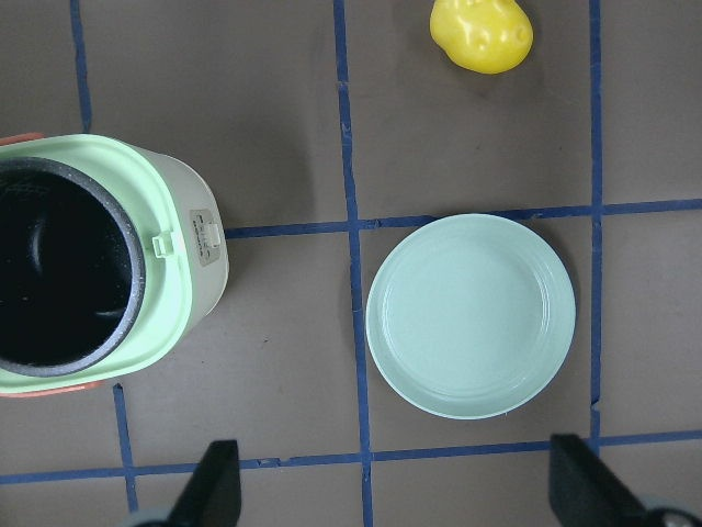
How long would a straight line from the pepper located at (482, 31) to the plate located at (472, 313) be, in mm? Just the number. 258
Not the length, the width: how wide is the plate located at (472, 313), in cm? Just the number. 20.5
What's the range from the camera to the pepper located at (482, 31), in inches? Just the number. 17.0
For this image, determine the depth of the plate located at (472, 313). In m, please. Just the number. 0.502
